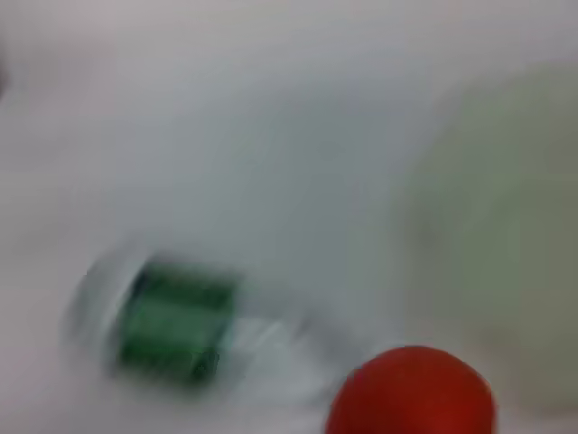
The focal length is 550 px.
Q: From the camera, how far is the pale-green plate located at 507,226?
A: It's roughly 377 millimetres from the lens.
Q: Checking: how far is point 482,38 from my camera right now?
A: It's 450 millimetres away.
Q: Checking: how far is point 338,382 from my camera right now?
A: Close to 322 millimetres.
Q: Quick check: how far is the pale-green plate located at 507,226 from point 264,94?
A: My estimate is 201 millimetres.
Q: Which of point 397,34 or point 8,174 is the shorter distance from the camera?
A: Closer: point 8,174
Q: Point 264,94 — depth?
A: Somewhere near 420 millimetres.
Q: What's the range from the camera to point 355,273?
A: I'd estimate 359 millimetres.
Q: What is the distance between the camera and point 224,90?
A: I'd estimate 421 millimetres.
